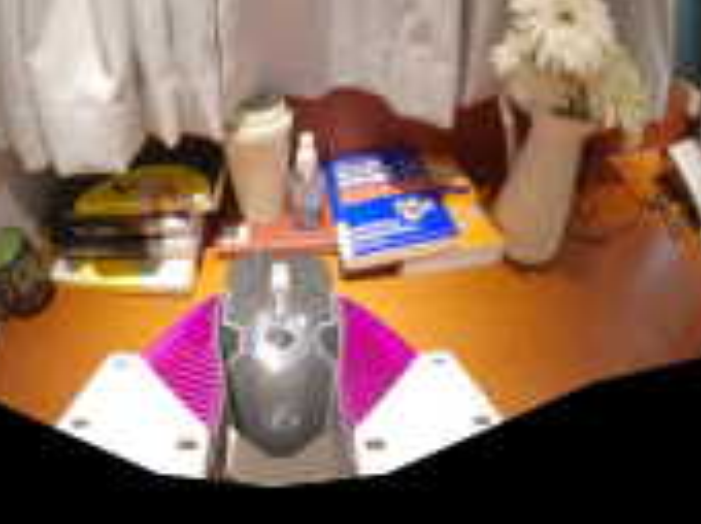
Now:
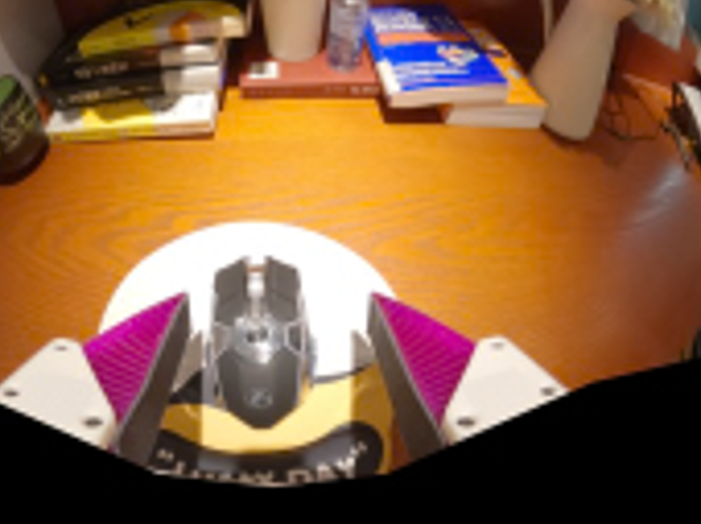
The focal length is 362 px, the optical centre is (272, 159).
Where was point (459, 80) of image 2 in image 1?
[411, 238]
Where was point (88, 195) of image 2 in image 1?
[89, 340]
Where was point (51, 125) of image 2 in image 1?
[56, 273]
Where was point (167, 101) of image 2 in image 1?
[152, 263]
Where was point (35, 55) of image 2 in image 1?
[38, 201]
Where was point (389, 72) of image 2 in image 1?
[346, 235]
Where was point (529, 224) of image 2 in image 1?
[471, 364]
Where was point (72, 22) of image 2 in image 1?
hidden
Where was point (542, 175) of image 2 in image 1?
[494, 312]
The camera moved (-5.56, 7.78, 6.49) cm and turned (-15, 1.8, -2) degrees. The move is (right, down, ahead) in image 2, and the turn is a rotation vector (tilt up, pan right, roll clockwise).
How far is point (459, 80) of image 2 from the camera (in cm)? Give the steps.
Same point in image 1: (411, 238)
Lens distortion: too large to triangulate
Depth ≈ 35.0 cm
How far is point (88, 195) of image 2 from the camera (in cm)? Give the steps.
Same point in image 1: (89, 340)
Lens distortion: too large to triangulate
Depth ≈ 33.3 cm
